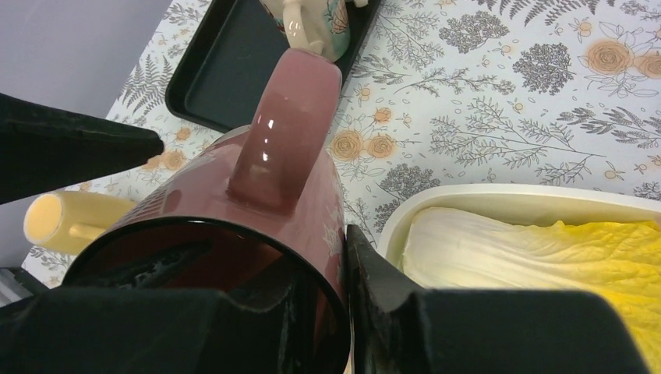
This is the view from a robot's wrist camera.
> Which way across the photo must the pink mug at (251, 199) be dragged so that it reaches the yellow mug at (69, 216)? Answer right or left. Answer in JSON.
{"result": "left"}
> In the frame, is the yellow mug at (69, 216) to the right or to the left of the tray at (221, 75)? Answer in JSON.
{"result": "left"}
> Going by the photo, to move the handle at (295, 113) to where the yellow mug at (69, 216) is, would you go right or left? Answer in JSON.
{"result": "left"}
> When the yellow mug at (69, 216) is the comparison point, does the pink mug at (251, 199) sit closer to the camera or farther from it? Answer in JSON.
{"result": "closer"}
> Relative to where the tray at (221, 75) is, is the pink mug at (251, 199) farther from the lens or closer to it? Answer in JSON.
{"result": "closer"}
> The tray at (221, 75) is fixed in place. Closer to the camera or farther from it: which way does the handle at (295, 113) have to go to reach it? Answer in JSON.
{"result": "farther"}
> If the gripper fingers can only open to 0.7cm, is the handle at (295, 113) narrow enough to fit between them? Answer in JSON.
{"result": false}
